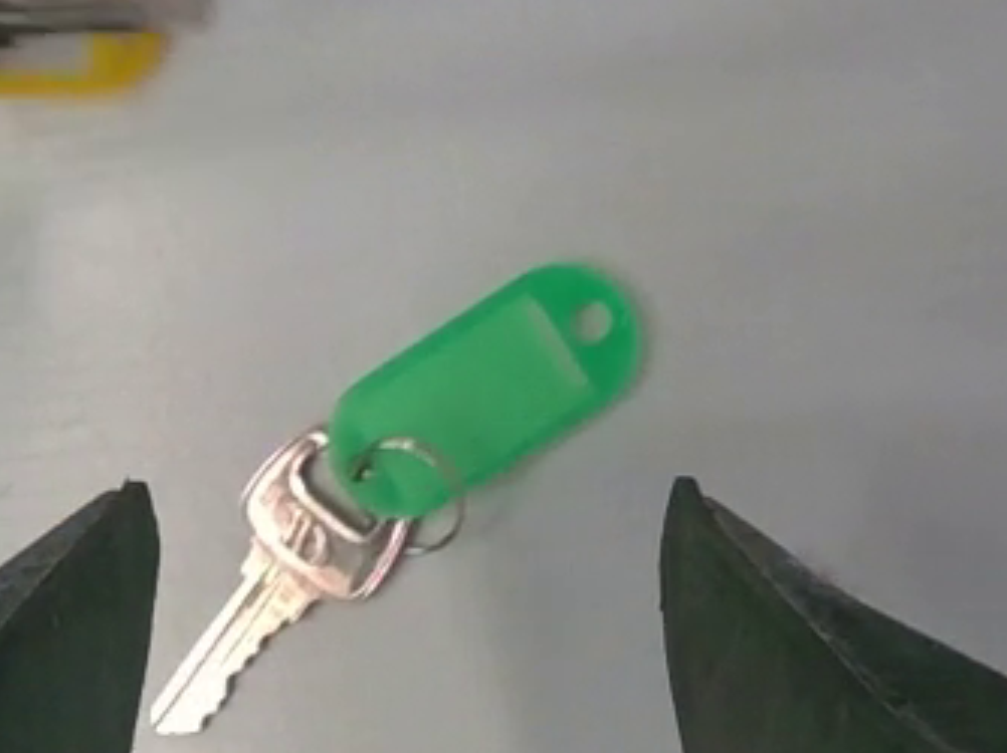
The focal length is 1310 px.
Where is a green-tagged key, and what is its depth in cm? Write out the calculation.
Pixel: (526, 368)
Opposite edges: (345, 479), (629, 301)
Size in the image = √((629 - 345)² + (479 - 301)²) = 335 px
Physical size ≈ 4.9 cm
Depth = focal length × physical size / size in the image = 1310 × 4.9 / 335 = 19.2 cm
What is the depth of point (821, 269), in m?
0.18
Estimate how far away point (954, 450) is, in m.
0.18
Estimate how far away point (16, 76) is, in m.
0.21
